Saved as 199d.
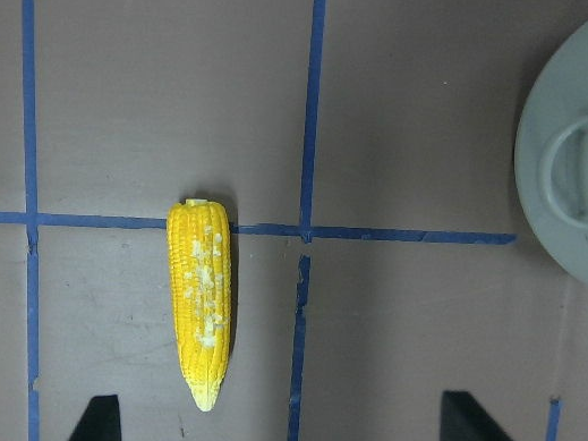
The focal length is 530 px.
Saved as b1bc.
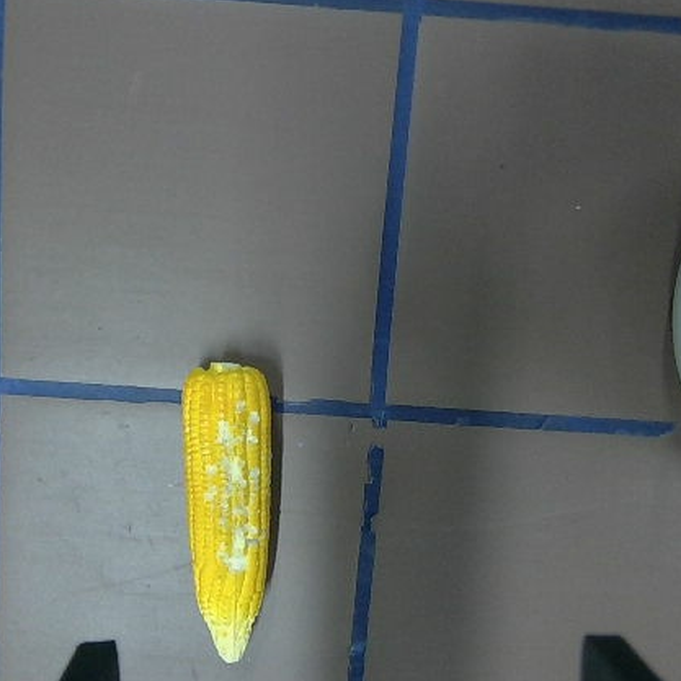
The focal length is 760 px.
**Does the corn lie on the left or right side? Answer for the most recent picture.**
left

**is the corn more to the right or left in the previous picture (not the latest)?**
left

